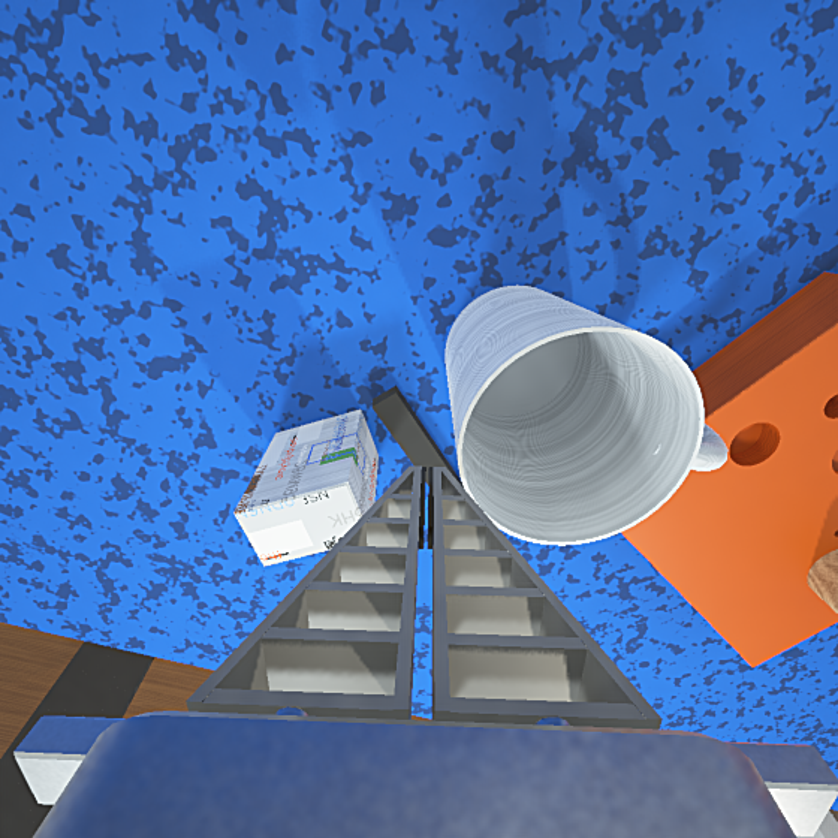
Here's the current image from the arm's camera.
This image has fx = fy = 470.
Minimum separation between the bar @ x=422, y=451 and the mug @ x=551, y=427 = 0.024 m
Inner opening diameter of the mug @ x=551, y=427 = 0.072 m
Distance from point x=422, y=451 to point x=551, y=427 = 0.064 m
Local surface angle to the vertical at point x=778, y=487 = 90°
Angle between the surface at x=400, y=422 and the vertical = 90°
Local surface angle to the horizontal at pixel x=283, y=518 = 0°
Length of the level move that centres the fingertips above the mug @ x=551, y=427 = 0.047 m
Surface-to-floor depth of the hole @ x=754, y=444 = 0.012 m
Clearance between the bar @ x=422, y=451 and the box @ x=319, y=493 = 0.008 m
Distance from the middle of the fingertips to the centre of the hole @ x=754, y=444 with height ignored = 0.157 m
